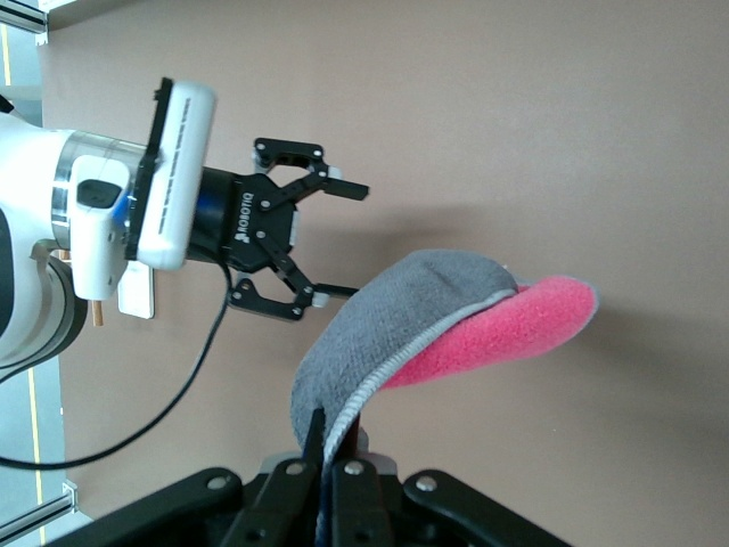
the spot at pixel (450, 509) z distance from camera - 10 cm.
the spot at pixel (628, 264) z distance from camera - 46 cm.
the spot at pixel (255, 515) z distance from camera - 9 cm.
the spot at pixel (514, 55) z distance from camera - 50 cm.
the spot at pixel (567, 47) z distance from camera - 47 cm.
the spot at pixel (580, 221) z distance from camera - 48 cm.
